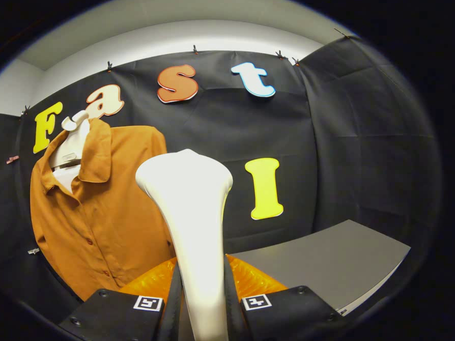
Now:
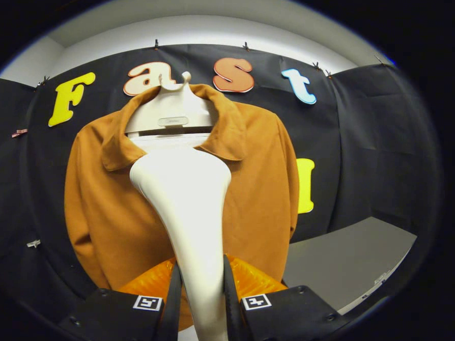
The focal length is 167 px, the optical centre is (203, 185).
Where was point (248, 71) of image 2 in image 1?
[191, 76]
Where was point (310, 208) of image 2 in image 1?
[280, 212]
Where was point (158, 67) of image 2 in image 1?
[109, 91]
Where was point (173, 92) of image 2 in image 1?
[74, 131]
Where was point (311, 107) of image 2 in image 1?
[270, 100]
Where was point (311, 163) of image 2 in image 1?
[275, 161]
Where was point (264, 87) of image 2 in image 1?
[210, 89]
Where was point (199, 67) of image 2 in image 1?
[146, 82]
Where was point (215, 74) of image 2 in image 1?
[159, 87]
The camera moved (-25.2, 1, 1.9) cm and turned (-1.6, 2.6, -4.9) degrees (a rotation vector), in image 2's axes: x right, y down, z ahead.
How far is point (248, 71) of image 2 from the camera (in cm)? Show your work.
Same point in image 1: (191, 76)
Lens distortion: too large to triangulate
Depth by eye: about 62.7 cm
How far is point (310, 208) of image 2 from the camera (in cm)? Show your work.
Same point in image 1: (280, 212)
Lens distortion: too large to triangulate
Depth by eye: about 79.6 cm
